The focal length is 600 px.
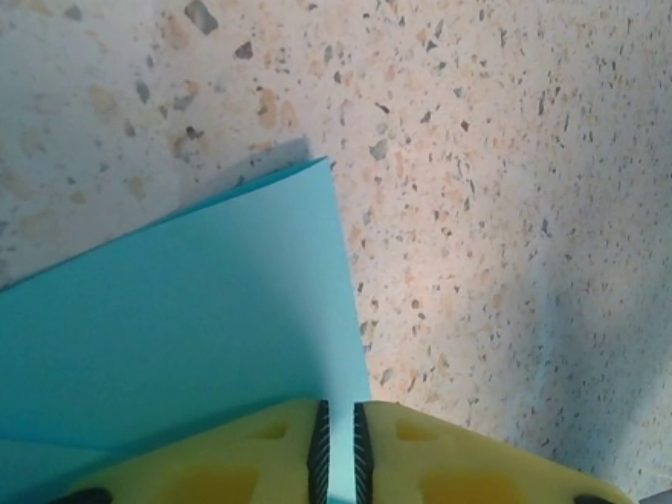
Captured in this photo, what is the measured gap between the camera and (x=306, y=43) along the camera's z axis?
86 mm

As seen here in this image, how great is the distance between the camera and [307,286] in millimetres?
92

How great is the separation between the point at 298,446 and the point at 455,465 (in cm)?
1.9

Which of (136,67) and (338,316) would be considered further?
(338,316)

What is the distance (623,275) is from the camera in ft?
0.688

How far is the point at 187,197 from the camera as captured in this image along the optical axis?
0.252 ft

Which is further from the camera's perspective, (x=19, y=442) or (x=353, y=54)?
(x=353, y=54)

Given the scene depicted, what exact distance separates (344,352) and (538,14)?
9.2 centimetres

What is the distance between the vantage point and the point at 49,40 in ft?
0.200

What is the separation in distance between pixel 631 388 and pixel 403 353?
0.162 metres

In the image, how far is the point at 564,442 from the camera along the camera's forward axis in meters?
0.193

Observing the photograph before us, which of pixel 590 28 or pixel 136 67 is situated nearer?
pixel 136 67

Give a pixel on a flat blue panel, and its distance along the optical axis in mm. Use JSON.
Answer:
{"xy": [150, 348], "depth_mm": 75}

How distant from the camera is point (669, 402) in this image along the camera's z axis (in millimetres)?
289

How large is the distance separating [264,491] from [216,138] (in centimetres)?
4.3

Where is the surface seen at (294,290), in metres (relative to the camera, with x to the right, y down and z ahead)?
(-0.006, 0.006, 0.091)

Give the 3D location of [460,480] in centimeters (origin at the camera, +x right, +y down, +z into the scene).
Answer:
(1.5, 2.7, 7.1)

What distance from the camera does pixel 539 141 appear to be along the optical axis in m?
0.146
